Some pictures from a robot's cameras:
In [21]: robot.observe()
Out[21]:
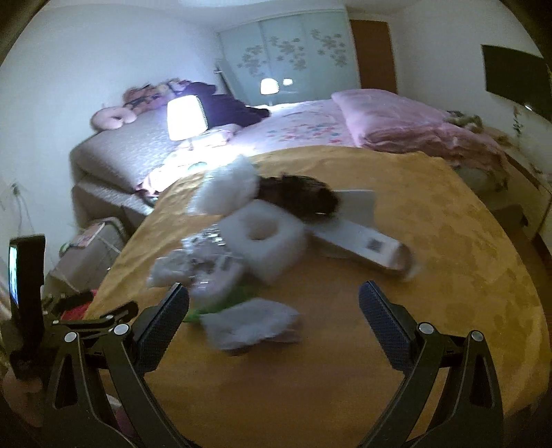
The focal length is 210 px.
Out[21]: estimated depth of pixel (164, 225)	31 centimeters
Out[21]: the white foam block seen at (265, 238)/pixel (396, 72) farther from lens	pixel (396, 72)
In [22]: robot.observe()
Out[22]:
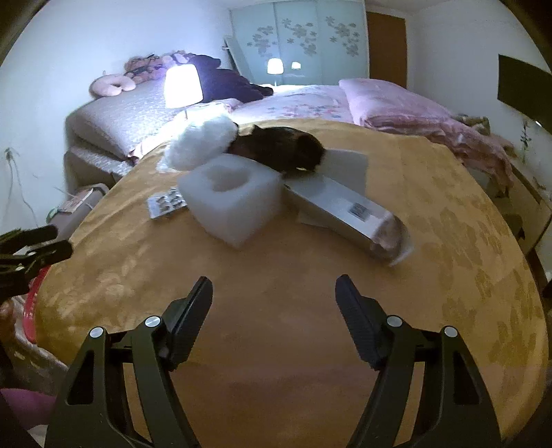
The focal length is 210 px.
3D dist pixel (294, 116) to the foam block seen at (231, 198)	92 centimeters
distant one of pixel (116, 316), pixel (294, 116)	pixel (294, 116)
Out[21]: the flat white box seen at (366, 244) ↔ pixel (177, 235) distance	25 centimeters
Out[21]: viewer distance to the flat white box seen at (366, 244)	18 centimeters
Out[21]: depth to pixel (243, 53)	270 centimeters
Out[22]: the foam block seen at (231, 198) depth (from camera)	15 centimeters
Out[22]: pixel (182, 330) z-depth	7 centimeters
